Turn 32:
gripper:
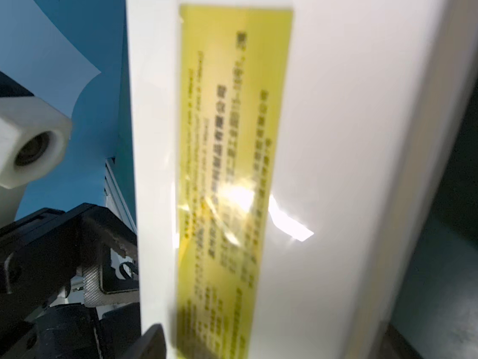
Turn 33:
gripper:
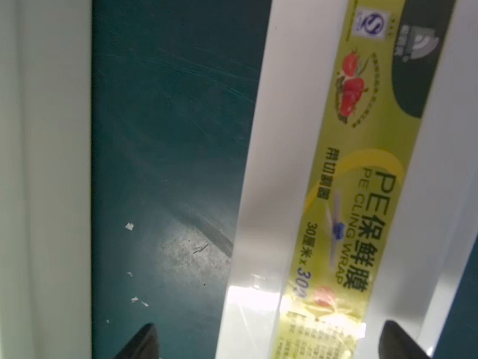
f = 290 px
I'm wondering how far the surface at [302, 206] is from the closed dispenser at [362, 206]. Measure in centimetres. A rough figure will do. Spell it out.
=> Two centimetres
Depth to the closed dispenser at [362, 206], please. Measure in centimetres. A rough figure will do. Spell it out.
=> Ten centimetres
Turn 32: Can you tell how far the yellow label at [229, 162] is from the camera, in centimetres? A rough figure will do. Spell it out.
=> Six centimetres
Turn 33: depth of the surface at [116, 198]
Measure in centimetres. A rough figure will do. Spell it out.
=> Twenty-two centimetres
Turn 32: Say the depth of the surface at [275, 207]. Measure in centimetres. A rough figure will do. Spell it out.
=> Six centimetres
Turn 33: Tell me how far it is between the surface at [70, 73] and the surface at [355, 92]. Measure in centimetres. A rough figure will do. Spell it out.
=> Seventeen centimetres
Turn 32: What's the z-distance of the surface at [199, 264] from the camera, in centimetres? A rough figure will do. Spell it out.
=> Eight centimetres
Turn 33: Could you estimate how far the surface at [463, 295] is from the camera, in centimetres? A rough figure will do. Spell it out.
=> Seventeen centimetres
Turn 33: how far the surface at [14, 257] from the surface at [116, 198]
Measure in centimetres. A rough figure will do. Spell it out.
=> Seven centimetres
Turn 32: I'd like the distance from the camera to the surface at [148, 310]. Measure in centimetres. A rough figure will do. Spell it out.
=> Eleven centimetres
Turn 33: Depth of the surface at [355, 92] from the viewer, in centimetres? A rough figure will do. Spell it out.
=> Nine centimetres
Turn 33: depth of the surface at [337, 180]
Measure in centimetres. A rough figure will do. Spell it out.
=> Ten centimetres
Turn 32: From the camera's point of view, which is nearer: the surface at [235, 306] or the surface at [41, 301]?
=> The surface at [235, 306]
